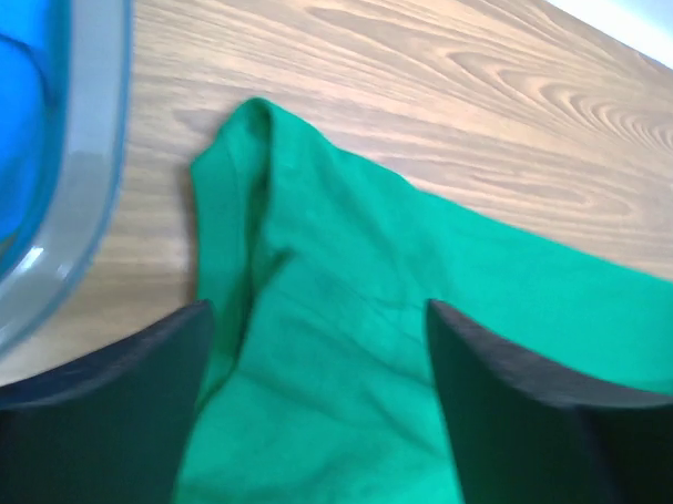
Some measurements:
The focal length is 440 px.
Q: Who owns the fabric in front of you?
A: I can't tell from the photo who owns it.
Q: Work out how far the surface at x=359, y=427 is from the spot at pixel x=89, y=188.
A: 192 millimeters.
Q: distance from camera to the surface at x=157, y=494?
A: 104 millimeters.
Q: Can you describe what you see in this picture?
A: A folded green cloth lies on a wood-grain surface between two dark gripper fingers, with part of a clear-rimmed container with something blue in it at the left.
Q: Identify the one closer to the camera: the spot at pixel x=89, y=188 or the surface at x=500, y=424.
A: The surface at x=500, y=424.
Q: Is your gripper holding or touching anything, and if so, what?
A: Possibly the green cloth; contact is unclear
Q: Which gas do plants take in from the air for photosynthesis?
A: Carbon dioxide
